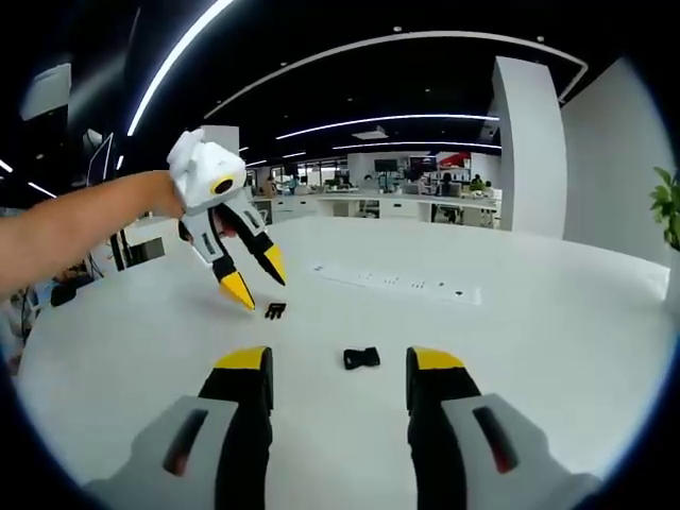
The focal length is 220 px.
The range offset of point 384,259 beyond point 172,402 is 0.306 meters.
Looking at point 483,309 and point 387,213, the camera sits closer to point 483,309.
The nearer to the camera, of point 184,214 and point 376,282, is point 184,214.
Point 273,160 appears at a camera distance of 4.780 meters.
